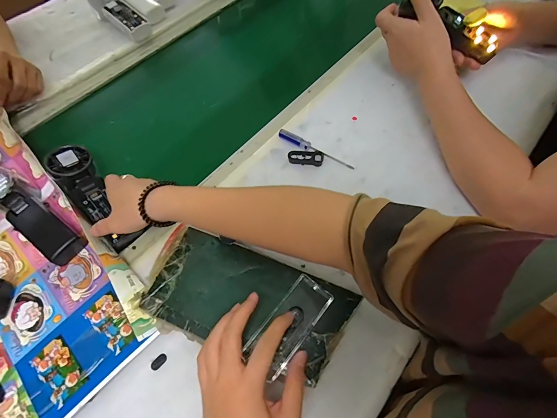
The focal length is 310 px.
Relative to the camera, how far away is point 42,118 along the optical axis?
533 millimetres

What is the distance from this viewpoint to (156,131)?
53.9 centimetres

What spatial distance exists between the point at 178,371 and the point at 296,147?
325mm

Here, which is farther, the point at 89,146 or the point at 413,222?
the point at 89,146

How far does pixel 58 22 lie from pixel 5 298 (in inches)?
23.62

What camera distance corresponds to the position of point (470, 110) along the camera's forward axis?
413mm

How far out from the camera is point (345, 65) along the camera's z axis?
57.7cm

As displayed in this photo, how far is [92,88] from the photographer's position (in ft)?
1.83

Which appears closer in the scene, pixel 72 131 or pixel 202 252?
pixel 202 252

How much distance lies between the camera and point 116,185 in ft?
1.23

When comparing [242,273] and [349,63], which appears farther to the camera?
[349,63]

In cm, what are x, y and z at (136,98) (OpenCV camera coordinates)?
(-26.3, -20.4, 56.8)

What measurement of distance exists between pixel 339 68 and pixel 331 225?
41.0 cm

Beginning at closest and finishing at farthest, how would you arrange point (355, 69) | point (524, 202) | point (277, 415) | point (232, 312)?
1. point (277, 415)
2. point (232, 312)
3. point (524, 202)
4. point (355, 69)

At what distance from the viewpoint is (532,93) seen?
1.757 ft

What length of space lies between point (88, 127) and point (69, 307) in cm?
30.0

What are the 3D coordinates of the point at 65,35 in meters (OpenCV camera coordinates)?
(-0.441, -0.359, 0.636)

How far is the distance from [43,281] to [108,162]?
19.1 centimetres

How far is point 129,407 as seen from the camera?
1.013 ft

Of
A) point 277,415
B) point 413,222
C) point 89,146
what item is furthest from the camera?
point 89,146

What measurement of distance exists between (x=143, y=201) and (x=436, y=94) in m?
0.42

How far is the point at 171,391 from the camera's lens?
12.58 inches

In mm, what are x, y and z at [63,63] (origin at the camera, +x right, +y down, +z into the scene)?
(-414, -281, 591)
